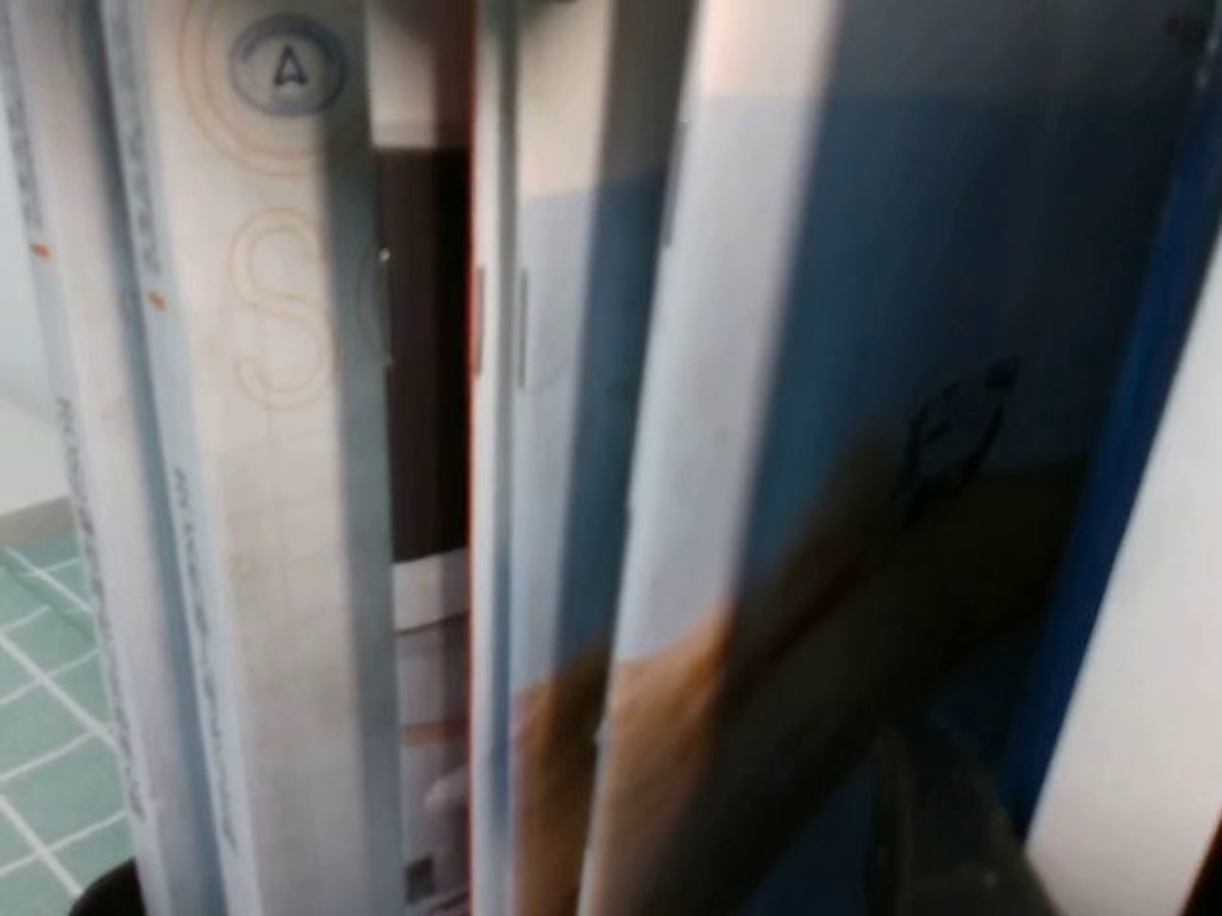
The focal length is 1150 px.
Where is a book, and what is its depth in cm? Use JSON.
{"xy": [239, 100], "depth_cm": 12.4}
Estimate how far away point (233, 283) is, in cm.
13.1
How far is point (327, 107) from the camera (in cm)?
12.8
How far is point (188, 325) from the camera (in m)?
0.130
